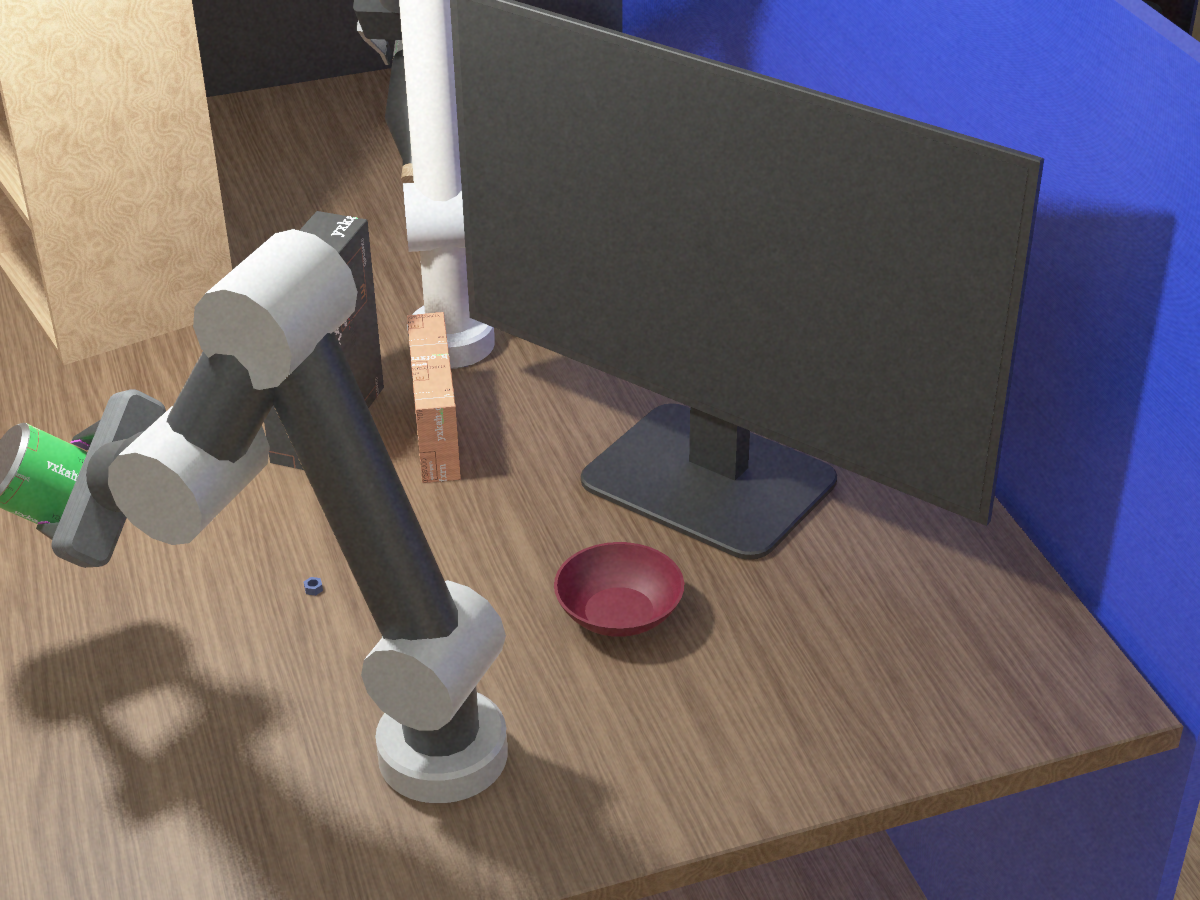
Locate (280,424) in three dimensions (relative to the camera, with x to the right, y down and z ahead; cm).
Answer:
(-32.1, -2.6, 189.9)

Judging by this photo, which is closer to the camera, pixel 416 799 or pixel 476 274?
pixel 416 799

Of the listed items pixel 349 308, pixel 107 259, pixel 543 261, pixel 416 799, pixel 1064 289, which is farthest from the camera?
pixel 107 259

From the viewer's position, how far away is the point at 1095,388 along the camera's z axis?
5.488 feet

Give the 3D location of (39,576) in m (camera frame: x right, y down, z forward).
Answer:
(-0.533, 0.120, 1.800)

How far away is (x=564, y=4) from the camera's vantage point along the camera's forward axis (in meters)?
2.69

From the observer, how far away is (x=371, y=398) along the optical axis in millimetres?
2013

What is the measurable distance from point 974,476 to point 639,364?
1.195 feet

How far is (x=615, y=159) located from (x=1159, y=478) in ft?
1.85

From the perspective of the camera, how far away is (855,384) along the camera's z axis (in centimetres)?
171.6

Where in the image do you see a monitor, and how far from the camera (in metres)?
(742, 270), 1.728 metres

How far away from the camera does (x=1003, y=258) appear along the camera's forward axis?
5.088ft

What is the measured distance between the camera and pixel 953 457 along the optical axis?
1.69 m

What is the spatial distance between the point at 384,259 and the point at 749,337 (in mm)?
639

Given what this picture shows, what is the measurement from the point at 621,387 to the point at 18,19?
71.4cm

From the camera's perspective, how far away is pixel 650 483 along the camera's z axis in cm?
188.8

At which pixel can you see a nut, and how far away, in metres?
(314,583), 1.783 metres

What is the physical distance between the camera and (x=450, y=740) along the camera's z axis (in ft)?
5.09

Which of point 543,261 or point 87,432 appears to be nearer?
point 87,432
